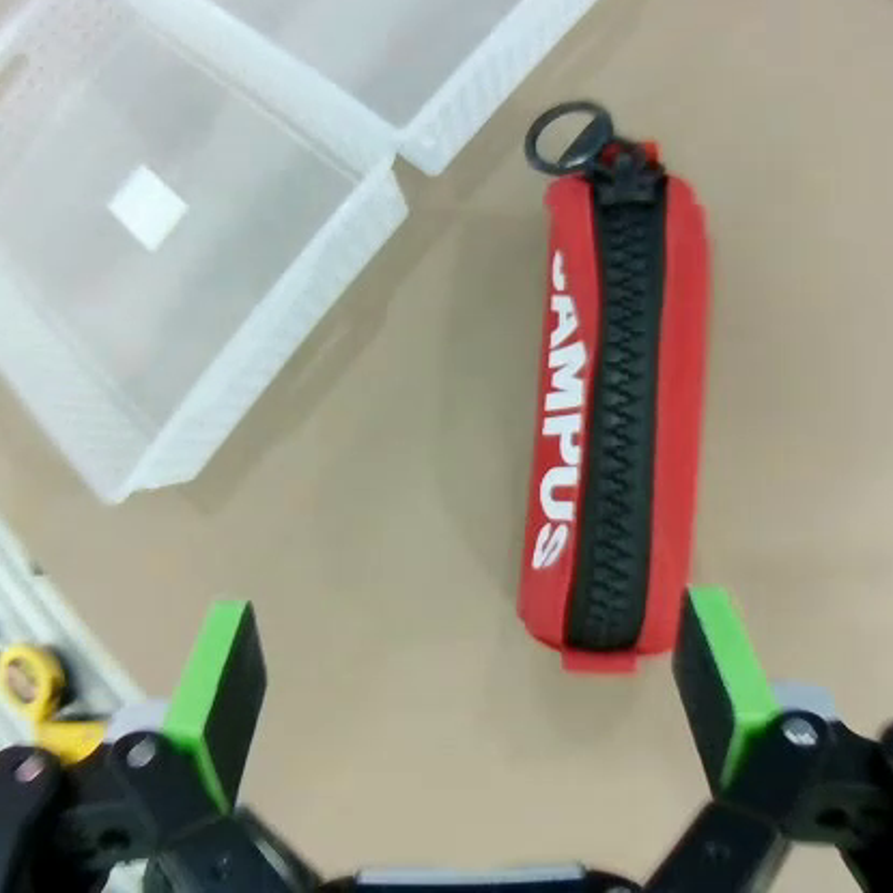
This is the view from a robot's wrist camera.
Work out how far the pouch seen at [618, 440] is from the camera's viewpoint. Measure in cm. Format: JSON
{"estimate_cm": 27.3}
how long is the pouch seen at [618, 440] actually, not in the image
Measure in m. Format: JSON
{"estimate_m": 0.220}
